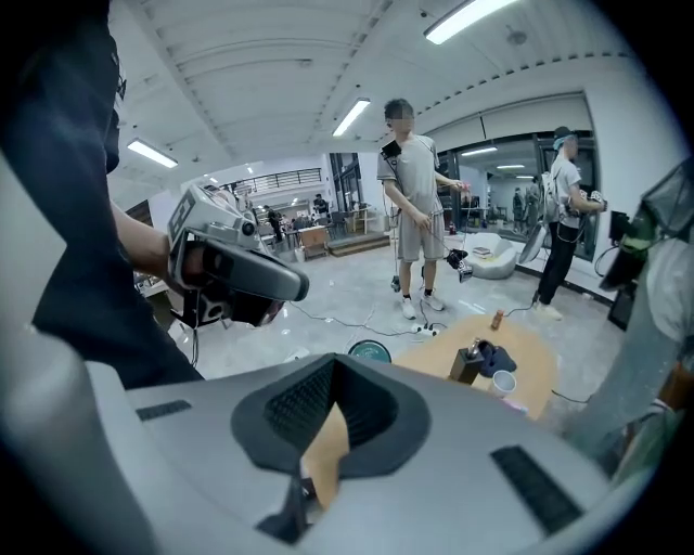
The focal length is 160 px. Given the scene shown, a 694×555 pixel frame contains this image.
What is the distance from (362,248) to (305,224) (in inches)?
67.33

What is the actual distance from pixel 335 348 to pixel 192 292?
127.0 centimetres

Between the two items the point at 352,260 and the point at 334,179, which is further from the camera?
the point at 334,179

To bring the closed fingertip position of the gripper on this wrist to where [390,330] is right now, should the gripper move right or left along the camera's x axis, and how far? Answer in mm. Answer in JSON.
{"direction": "right", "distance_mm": 473}

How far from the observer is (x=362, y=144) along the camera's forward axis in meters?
3.55

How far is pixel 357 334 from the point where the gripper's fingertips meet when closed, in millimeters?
1394

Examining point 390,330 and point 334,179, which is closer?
point 390,330

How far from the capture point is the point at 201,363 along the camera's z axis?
1.16 metres

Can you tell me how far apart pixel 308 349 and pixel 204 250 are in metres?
1.32

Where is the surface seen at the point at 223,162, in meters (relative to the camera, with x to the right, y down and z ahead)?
(-2.432, -2.425, 2.617)

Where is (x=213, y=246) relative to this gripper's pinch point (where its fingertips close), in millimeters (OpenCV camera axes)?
(-119, -83, 33)

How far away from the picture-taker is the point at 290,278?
0.13 metres

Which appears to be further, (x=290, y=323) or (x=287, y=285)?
(x=290, y=323)

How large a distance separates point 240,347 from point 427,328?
171.9 cm

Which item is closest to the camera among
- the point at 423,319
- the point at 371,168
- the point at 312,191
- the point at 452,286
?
the point at 423,319

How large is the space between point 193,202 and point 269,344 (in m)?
1.52

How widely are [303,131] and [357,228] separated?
3054 millimetres

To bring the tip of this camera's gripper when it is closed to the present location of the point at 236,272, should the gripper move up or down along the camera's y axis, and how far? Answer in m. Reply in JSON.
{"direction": "up", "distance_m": 0.056}

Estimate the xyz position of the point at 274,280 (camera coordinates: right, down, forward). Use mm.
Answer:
(-53, 3, 131)

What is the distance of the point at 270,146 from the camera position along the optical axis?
2.86 metres

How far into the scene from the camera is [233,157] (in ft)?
8.72

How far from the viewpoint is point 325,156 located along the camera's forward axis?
440.8 centimetres

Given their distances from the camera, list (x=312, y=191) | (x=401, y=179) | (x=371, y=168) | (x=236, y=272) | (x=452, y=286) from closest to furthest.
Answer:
1. (x=236, y=272)
2. (x=401, y=179)
3. (x=452, y=286)
4. (x=371, y=168)
5. (x=312, y=191)

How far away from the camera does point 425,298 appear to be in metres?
1.67

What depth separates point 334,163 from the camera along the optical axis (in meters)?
4.47

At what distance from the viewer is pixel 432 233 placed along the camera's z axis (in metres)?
1.34

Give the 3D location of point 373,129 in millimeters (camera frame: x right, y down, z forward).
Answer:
(790, -3330, 2928)
